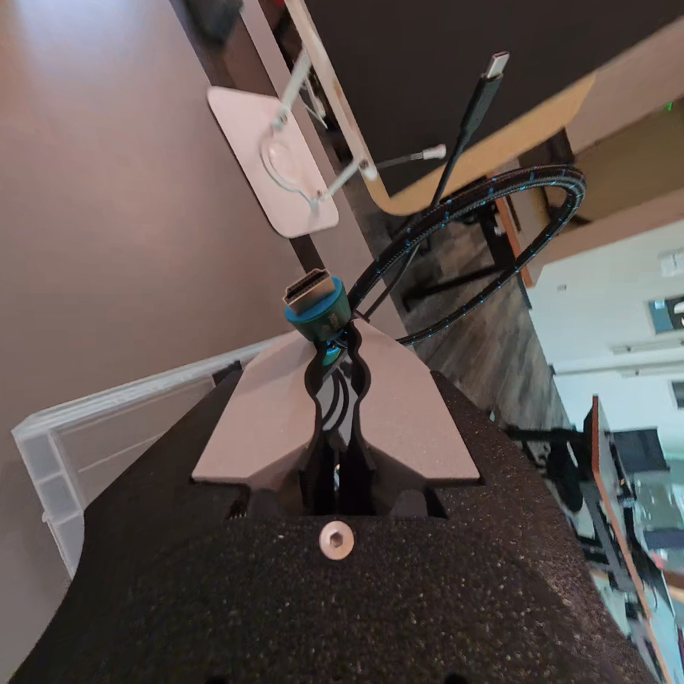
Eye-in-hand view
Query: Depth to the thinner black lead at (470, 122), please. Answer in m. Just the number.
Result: 0.165
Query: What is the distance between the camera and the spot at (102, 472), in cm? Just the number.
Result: 25.5
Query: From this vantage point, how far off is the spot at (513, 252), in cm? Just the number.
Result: 136.6
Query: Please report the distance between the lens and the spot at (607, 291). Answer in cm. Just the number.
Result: 359.1
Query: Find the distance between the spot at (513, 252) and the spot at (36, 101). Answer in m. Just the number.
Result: 1.568
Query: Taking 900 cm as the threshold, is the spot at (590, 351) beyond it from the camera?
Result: No.
